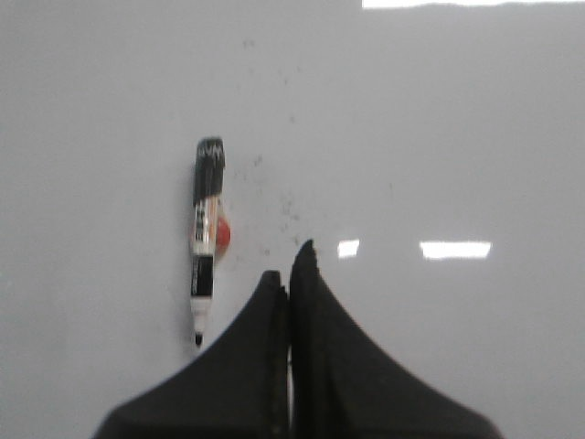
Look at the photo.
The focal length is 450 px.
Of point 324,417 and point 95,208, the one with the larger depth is point 95,208.
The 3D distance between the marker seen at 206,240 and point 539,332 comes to 24.3 centimetres.
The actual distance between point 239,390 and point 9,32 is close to 41.1 centimetres.
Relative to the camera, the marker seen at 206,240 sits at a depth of 31.3 centimetres.
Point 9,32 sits 36.8 centimetres from the camera.
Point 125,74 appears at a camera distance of 36.0 centimetres.
